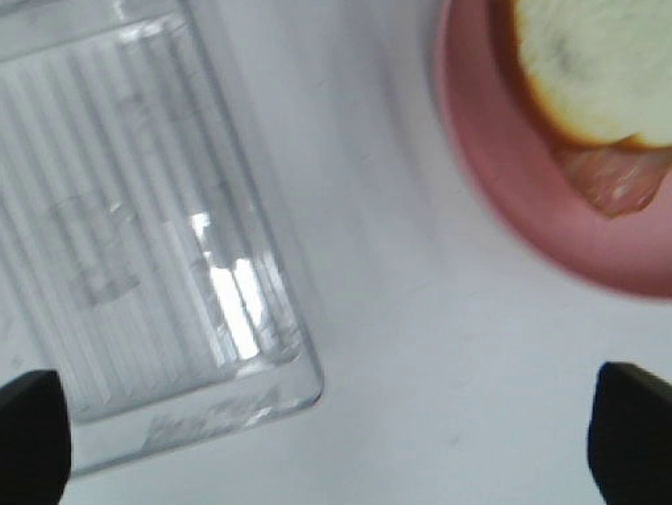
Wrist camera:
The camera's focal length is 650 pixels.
The distance from the surface at [278, 265] to the surface at [248, 481] is 11.2 centimeters.
The surface at [306, 368] sits 32.6 centimeters from the camera.
Relative to the camera, the surface at [326, 335] sits at a depth of 32.4 centimeters.
The range from the camera to the surface at [480, 488] is 33.9 centimeters.
The distance from the camera to the surface at [278, 265] is 31.7 centimeters.
